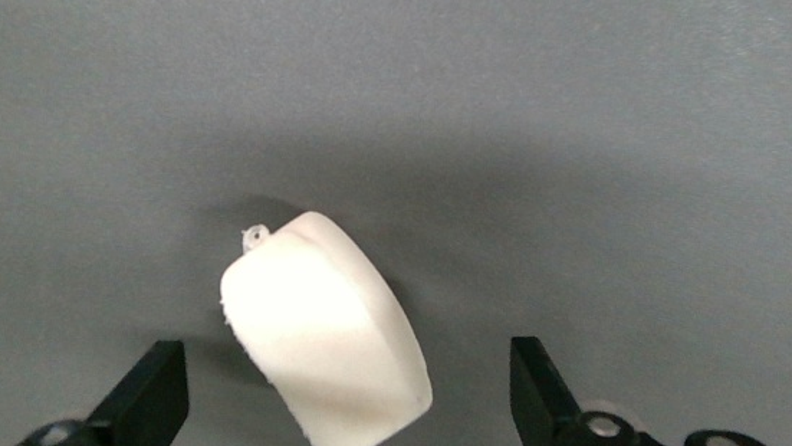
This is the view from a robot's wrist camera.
Prompt: Determine the length of the bun. Give it in millimeters. No need to be exact. Digits only.
Response: 72

Prompt: Looking at the picture, what's the actual width of the bun in millimeters? No need to be exact. Digits only.
Response: 37

